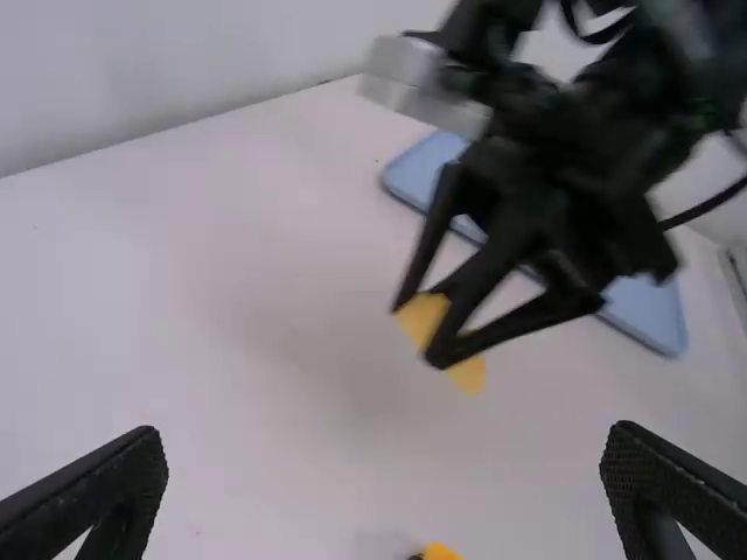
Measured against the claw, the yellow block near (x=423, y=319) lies right.
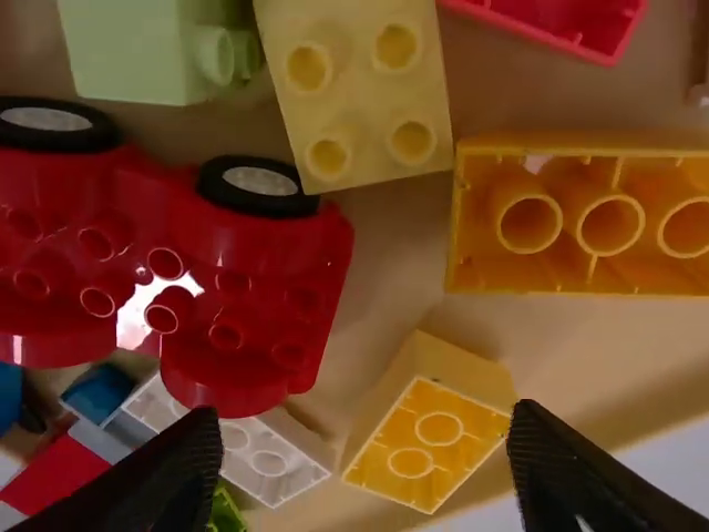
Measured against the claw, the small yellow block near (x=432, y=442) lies right.
